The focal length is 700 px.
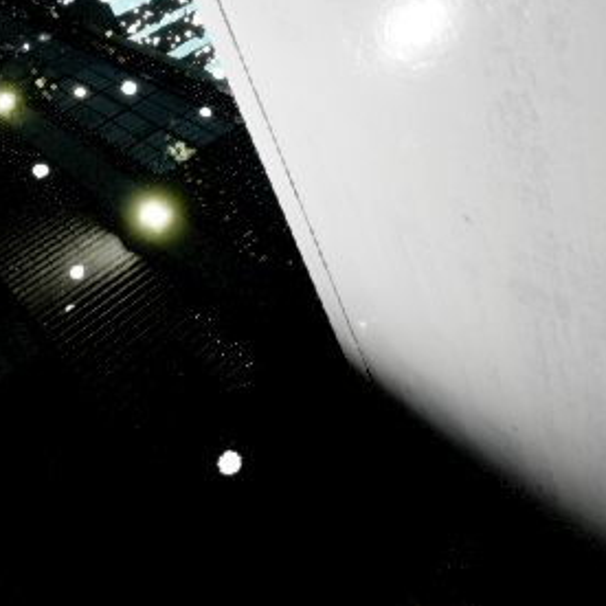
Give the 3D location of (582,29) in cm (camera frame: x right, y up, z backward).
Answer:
(75, 72, -170)

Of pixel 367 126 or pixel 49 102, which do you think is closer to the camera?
pixel 367 126

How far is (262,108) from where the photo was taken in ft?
12.0

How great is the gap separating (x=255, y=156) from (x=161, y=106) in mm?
3085

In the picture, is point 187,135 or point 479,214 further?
point 187,135

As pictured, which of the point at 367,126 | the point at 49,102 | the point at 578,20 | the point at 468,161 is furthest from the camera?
the point at 49,102

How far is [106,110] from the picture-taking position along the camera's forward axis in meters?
12.0

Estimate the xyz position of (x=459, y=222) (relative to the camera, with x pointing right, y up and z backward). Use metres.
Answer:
(0.66, 0.34, -2.88)

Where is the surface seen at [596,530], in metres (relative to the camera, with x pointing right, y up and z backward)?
(1.56, -1.16, -3.92)

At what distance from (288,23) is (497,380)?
2.05 meters

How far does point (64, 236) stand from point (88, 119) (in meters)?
3.45

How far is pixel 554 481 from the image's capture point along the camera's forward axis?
3.93m

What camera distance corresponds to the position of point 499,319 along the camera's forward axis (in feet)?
10.4

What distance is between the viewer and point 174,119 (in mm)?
11089

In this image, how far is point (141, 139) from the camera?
10948 mm

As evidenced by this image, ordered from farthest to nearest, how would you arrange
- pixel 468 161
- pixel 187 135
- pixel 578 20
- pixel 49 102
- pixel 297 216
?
pixel 49 102 > pixel 187 135 > pixel 297 216 > pixel 468 161 > pixel 578 20

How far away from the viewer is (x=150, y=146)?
35.2 ft

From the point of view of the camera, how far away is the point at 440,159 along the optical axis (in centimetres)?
267

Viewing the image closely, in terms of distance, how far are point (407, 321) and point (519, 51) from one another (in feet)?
7.48

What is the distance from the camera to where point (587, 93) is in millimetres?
1848

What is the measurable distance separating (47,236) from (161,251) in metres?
1.95

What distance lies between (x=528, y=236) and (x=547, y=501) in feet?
7.15

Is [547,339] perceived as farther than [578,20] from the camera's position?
Yes
